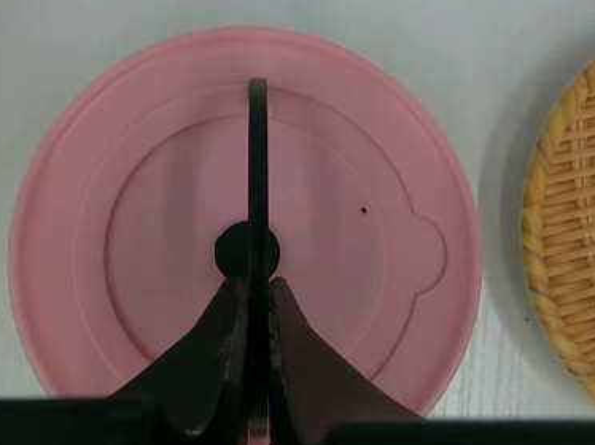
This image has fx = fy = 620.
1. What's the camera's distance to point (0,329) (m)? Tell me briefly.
Depth: 0.239 m.
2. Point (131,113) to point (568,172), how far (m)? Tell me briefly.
About 0.174 m, straight-line.
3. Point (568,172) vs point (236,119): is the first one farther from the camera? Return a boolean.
true
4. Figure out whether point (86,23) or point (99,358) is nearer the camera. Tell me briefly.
That would be point (99,358).
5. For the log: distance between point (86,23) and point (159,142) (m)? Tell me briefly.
About 0.108 m, straight-line.
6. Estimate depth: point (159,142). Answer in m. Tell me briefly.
Depth: 0.169 m.
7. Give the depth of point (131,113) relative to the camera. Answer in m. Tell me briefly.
The camera is 0.165 m from point (131,113).
